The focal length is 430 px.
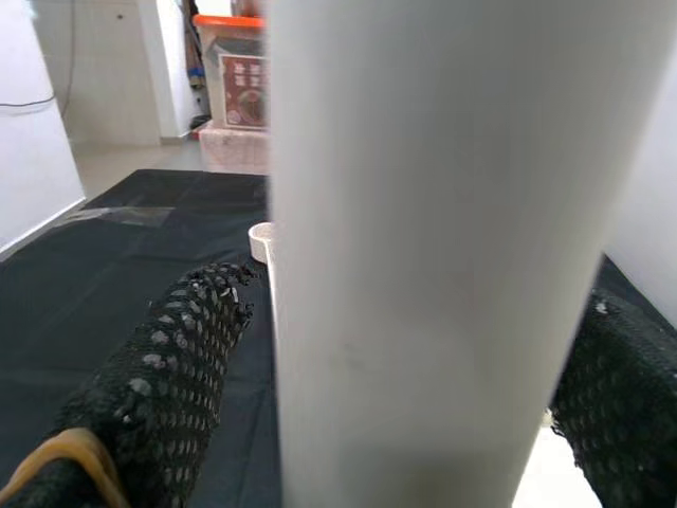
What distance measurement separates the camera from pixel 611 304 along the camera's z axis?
0.241 feet

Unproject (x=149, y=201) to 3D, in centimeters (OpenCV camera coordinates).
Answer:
(-33.1, -8.5, 70.9)

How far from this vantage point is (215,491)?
28.7cm

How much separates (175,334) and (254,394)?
0.317 m

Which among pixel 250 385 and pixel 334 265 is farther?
pixel 250 385

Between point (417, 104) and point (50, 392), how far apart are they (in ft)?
1.411

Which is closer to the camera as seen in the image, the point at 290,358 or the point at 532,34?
the point at 532,34

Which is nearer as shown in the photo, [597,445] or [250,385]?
[597,445]

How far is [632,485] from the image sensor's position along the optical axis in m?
0.063

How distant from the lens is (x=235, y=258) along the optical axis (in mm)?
557

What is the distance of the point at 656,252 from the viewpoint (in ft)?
1.639

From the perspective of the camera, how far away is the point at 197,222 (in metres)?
0.645

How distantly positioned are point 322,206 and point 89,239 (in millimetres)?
641

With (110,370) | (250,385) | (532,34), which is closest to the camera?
(532,34)

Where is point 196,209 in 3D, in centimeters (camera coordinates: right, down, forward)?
(-24.4, -7.0, 68.8)

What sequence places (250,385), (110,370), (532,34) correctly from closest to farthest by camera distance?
(532,34) → (110,370) → (250,385)

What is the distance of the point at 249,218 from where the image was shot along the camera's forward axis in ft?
2.181

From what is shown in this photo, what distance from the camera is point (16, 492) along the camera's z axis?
0.168 feet

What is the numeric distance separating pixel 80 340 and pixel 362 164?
1.515 ft

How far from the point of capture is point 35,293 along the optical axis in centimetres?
47.5

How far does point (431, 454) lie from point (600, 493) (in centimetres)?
3.0

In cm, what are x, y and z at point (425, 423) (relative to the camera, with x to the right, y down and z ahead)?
(1.1, 2.4, 5.8)

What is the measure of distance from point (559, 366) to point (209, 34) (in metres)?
1.165
